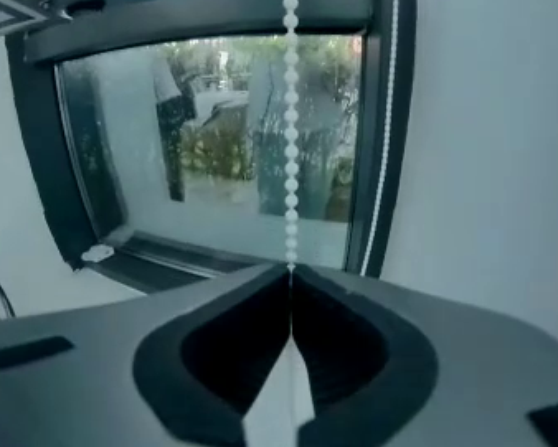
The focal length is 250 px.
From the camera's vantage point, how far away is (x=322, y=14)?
20.9 centimetres

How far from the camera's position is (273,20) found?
225 mm

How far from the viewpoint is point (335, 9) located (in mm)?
203

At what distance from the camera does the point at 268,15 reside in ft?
0.73

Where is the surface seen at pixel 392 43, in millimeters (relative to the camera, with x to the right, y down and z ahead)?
(105, -158, 173)

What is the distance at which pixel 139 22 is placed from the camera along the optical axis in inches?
10.04

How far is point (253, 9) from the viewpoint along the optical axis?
0.22 metres

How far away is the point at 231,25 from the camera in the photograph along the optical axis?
240mm

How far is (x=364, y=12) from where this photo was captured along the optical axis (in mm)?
198

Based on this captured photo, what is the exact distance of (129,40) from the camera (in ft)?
0.91
